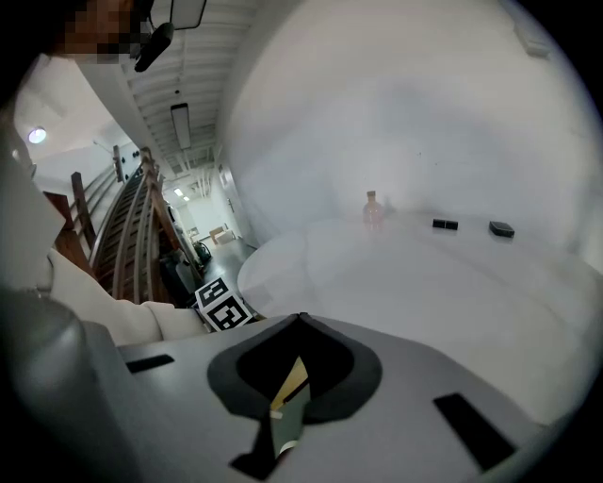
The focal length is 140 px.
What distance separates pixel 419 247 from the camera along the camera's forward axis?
270 millimetres

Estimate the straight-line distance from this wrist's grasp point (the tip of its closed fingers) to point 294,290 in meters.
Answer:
0.17

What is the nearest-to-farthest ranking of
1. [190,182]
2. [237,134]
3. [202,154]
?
[237,134], [202,154], [190,182]

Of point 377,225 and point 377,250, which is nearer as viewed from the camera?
point 377,250

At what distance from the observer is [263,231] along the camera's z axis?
1.92 metres

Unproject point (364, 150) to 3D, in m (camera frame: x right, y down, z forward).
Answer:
(0.266, -0.390, 0.505)

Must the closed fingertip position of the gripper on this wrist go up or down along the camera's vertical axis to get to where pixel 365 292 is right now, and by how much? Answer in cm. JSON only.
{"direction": "down", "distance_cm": 2.7}

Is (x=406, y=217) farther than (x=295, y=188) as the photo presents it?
No

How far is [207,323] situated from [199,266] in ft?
9.51

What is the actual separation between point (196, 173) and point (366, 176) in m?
4.18

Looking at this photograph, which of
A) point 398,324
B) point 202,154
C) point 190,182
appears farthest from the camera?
point 190,182

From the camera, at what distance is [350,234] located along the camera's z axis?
434 millimetres

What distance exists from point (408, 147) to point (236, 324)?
696mm

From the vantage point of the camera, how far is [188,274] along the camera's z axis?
1.57m

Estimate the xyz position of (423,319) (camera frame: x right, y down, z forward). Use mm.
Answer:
(158, 97, 137)

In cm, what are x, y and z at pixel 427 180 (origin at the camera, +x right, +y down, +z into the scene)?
(43.7, -21.8, 37.1)

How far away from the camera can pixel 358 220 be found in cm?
53.5

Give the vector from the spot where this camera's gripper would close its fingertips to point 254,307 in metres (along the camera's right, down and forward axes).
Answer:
(-0.079, 0.066, 0.143)

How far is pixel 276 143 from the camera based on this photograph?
91.5 cm

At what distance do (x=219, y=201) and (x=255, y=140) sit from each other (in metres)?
2.93

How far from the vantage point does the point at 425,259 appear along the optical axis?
9.07 inches

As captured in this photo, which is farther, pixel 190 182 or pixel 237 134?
pixel 190 182

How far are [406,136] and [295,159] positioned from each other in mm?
660

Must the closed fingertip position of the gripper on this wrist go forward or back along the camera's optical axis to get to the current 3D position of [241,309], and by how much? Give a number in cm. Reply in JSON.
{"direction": "forward", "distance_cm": 11.4}

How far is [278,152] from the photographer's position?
941 millimetres

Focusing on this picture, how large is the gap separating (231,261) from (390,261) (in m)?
2.77

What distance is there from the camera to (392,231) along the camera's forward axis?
1.233 feet
